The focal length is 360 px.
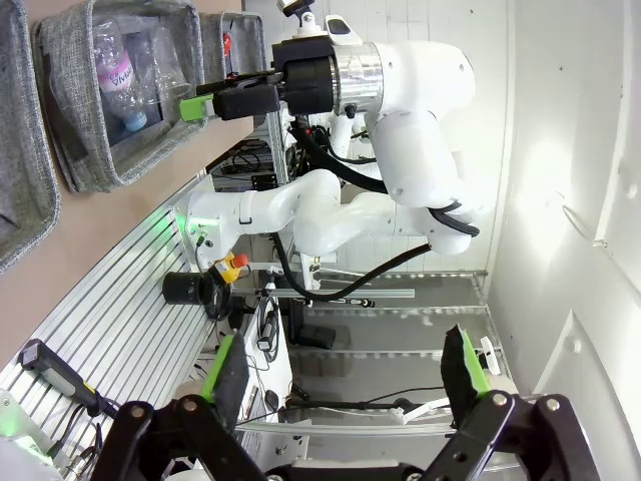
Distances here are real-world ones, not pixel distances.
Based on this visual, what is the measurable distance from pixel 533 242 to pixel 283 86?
10.122ft

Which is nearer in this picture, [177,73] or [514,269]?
[177,73]

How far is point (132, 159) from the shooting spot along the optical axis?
43.6 centimetres

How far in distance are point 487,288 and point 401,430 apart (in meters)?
3.641

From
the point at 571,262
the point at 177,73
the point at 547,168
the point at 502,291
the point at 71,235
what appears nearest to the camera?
the point at 71,235

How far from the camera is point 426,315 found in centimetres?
361.6

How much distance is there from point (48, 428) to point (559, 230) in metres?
2.944

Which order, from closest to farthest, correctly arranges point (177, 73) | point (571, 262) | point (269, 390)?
point (177, 73) < point (269, 390) < point (571, 262)

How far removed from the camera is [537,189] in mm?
2712

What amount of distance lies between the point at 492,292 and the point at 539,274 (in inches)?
49.78

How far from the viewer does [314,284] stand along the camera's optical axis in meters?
2.450

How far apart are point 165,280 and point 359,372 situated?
264.3 cm

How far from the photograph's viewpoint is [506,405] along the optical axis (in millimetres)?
88

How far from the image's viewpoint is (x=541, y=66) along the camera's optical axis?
234.6 centimetres

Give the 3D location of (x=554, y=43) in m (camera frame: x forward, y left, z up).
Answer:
(2.046, -1.748, 1.540)

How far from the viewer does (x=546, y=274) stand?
8.337ft

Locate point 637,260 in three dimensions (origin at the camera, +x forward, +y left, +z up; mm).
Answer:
(1432, -1693, -70)

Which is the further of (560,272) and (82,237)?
(560,272)

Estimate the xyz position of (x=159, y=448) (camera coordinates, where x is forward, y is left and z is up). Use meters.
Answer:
(0.088, 0.048, -0.059)

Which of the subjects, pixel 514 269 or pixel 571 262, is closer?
pixel 571 262

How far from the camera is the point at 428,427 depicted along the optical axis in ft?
2.455

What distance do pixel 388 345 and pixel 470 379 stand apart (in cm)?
341.2

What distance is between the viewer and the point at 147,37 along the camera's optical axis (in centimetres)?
45.8
